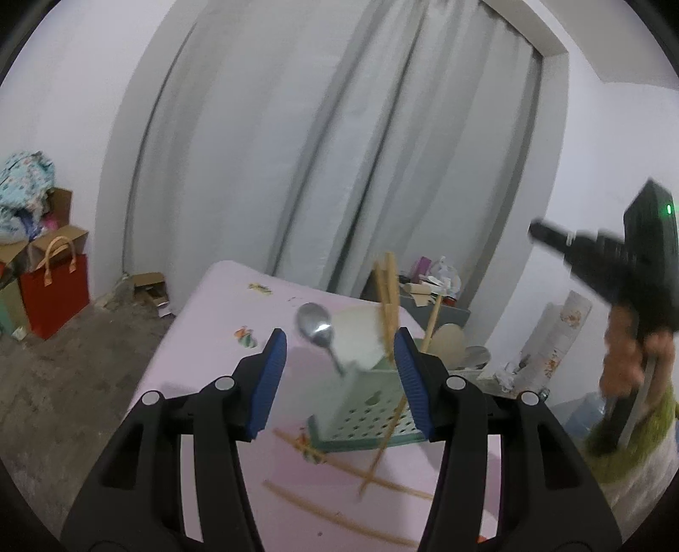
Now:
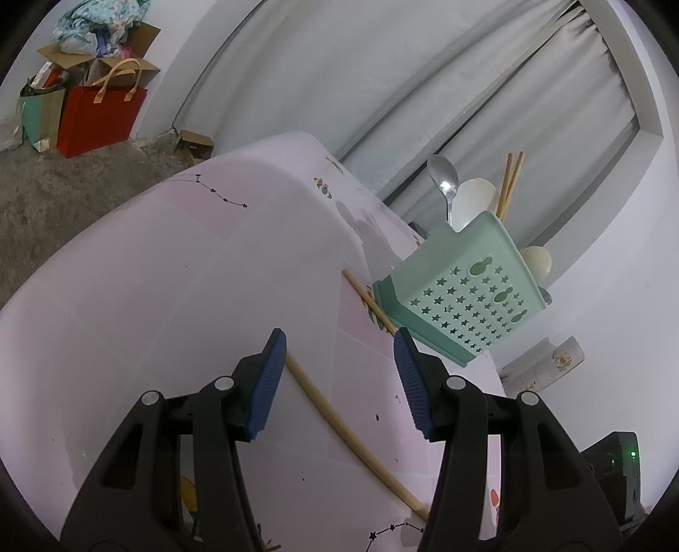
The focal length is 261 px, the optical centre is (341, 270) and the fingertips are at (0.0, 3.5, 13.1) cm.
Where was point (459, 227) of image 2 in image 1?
[346, 366]
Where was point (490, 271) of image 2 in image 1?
[383, 401]
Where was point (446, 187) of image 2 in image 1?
[324, 328]
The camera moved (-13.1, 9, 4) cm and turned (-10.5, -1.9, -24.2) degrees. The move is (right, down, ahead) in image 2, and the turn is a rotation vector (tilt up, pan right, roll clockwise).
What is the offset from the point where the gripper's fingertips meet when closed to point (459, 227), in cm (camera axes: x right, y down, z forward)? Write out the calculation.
In image 1: (346, 366)
Lens distortion: too large to triangulate
Depth: about 23.3 cm
Right of the camera: about 11.5 cm
Down from the camera: about -4.1 cm
From the fingertips = (right, down, depth) - fingertips = (11.5, -4.1, 23.3) - (0.0, 3.5, 13.1) = (11.5, -7.6, 10.2) cm
Between the fingers? no
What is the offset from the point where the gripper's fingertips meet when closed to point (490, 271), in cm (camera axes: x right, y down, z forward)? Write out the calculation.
In image 1: (383, 401)
Lens distortion: too large to triangulate
Depth: about 21.5 cm
Right of the camera: about 13.9 cm
Down from the camera: about 0.1 cm
From the fingertips = (right, down, depth) - fingertips = (13.9, 0.1, 21.5) - (0.0, 3.5, 13.1) = (13.9, -3.4, 8.4) cm
Between the fingers? no
